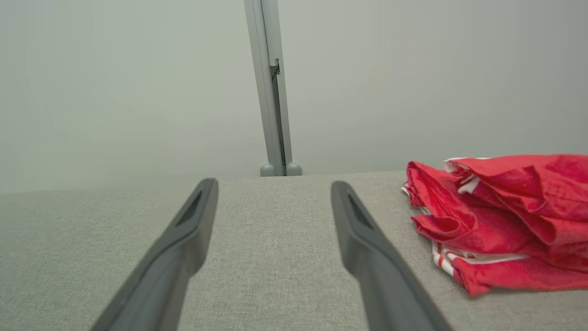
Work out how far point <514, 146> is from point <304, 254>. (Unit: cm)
Roughly 66.9 centimeters.
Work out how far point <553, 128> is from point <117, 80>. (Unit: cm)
Roughly 104.5 centimeters.
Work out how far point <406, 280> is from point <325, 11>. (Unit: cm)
Roughly 63.8 centimeters.
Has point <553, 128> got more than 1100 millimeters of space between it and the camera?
Nope.
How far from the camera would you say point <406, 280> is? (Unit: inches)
Roughly 2.7 inches.
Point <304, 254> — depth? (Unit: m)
Roughly 0.289 meters.
